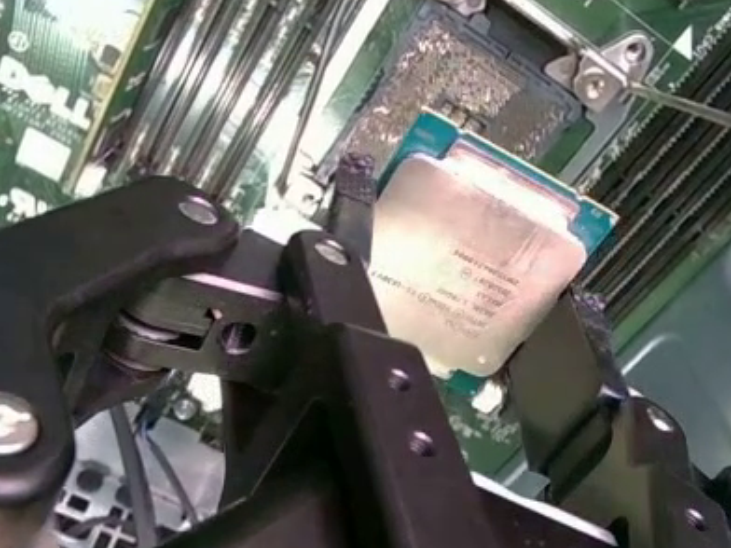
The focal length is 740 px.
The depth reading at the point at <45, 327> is 0.074 m.
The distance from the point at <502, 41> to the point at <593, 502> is 0.129 m.
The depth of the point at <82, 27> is 0.201 m.
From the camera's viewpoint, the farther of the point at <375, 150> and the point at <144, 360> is the point at <375, 150>.
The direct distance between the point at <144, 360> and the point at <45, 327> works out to 0.028 m.
